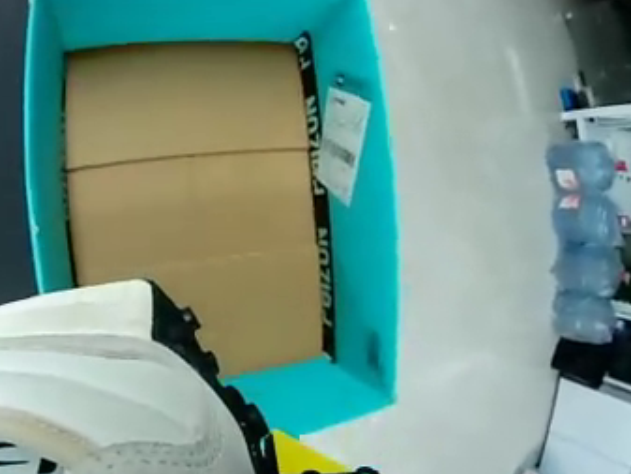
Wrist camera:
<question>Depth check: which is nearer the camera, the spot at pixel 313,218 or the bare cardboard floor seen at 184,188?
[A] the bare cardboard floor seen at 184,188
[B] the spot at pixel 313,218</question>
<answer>[A]</answer>
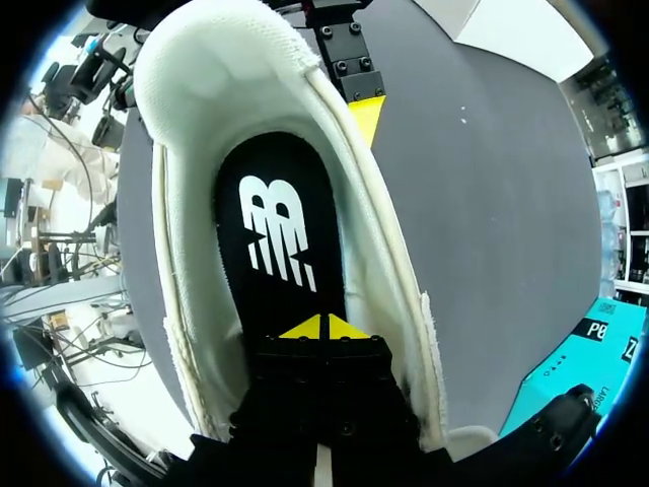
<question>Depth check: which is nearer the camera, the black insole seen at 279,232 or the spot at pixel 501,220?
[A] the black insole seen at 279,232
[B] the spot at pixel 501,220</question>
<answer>[A]</answer>
